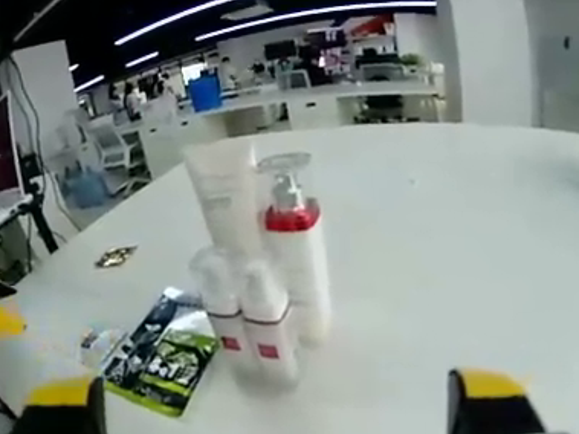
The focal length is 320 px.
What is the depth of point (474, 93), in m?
2.05
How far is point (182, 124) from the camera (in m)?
2.72
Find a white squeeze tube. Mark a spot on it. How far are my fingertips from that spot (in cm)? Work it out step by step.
Where the fingertips would meet: at (301, 365), depth ≈ 12.8 cm
White squeeze tube: at (269, 329), depth ≈ 20.9 cm
Ahead = object depth - fingertip depth = 20.9 - 12.8 = 8.1 cm
Right of the fingertips ≈ -1.5 cm
Down from the fingertips ≈ 0.8 cm
Distance = sqrt(ahead^2 + right^2 + down^2) = sqrt(8.1^2 + (-1.5)^2 + 0.8^2) = 8.3 cm
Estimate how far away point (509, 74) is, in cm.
184.7
